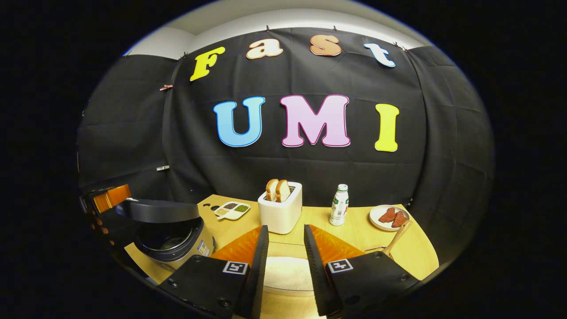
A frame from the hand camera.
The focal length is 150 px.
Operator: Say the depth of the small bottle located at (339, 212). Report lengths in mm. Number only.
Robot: 509
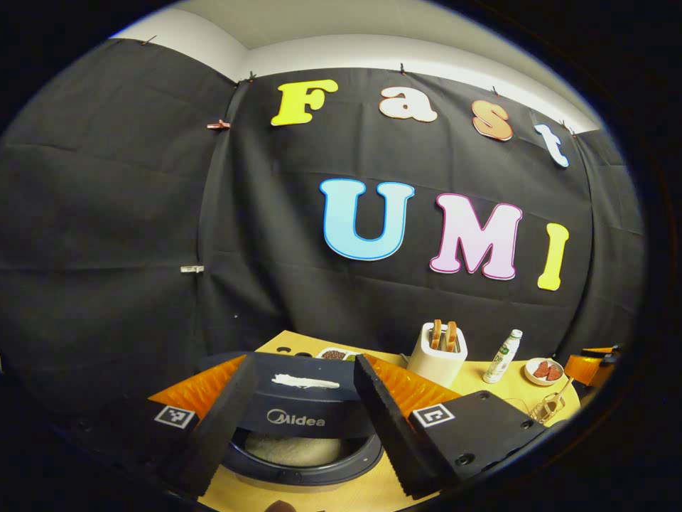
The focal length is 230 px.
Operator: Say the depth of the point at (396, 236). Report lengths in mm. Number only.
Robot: 773
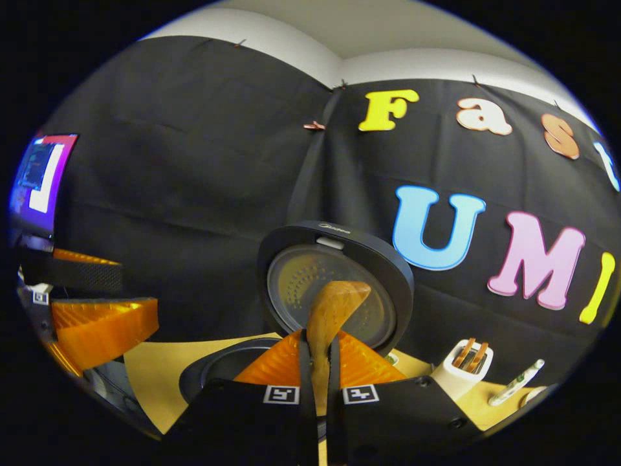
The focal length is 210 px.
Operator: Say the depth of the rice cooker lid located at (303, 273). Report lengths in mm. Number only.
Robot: 239
